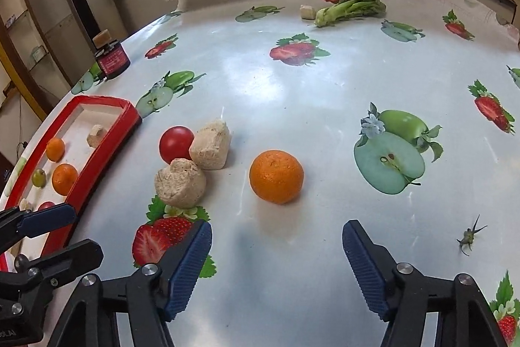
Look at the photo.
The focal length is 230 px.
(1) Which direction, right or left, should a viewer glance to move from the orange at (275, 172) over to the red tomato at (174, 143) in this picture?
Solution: left
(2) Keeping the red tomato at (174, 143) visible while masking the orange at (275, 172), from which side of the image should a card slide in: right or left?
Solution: right
